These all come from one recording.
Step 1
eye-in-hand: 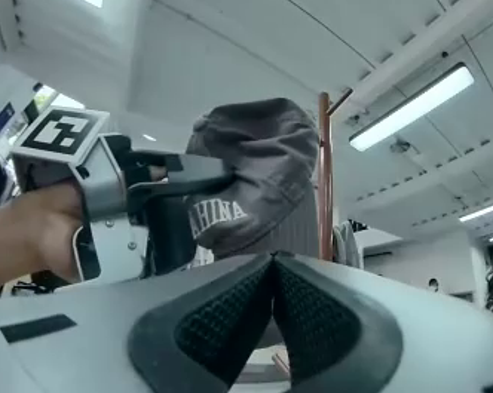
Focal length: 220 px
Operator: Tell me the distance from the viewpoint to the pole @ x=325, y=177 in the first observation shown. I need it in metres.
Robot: 0.47
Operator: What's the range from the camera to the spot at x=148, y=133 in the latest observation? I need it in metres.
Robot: 2.87
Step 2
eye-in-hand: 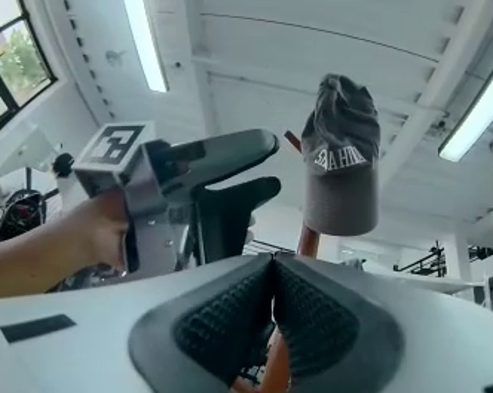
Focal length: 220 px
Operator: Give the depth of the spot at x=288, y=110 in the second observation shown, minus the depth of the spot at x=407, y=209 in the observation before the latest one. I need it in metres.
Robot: -1.59
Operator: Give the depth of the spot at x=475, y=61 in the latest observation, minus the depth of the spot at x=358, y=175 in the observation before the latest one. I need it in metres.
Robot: -2.11
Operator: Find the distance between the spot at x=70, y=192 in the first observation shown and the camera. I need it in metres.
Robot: 0.15
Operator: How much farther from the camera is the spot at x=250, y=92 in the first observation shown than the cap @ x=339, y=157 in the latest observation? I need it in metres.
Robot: 1.76
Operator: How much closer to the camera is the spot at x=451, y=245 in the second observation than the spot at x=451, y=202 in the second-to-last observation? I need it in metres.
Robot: 0.77
